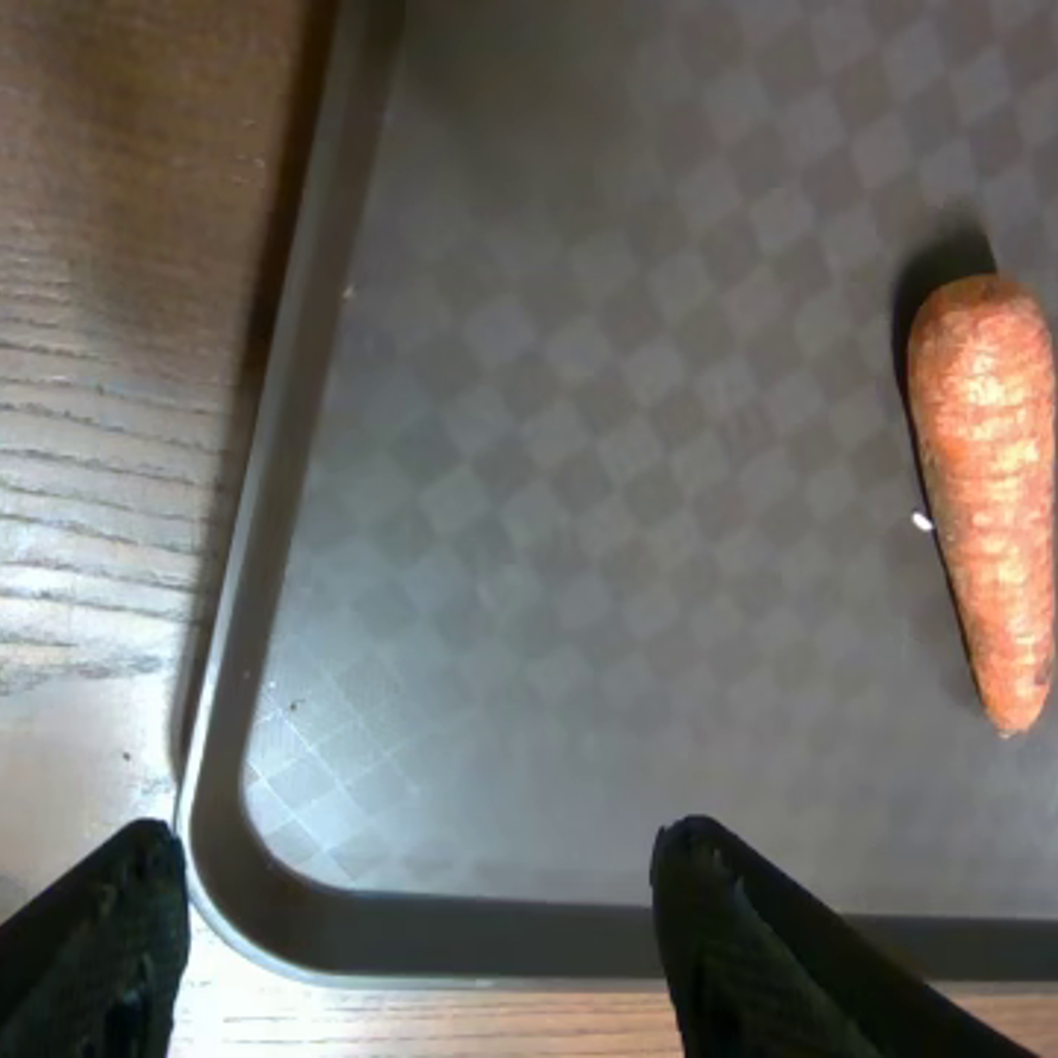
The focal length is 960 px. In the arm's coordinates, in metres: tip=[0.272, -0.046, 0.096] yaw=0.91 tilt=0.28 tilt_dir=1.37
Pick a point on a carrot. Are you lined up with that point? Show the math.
Carrot: pixel (983, 383)
Where the gripper would land: (276, 531)
Gap right in the image ≈ 0.139 m
Gap up in the image ≈ 0.030 m
Image right, in the arm's axes = (cos(yaw), sin(yaw)) = (cos(0.91), sin(0.91)) = (0.614, 0.790)
Image up, in the arm's axes = (-sin(yaw), cos(yaw)) = (-0.790, 0.614)
Move = gap right · image right + gap up · image up = 0.139 · (0.614, 0.790) + 0.030 · (-0.790, 0.614) = (0.062, 0.128) m
New position = tip + move = (0.272, -0.046) + (0.062, 0.128) = (0.334, 0.082) m
Distance to move = √(0.062² + 0.128²) = 0.142 m
Lined up (within 0.02 m)? 0.142 ≥ 0.02, so no
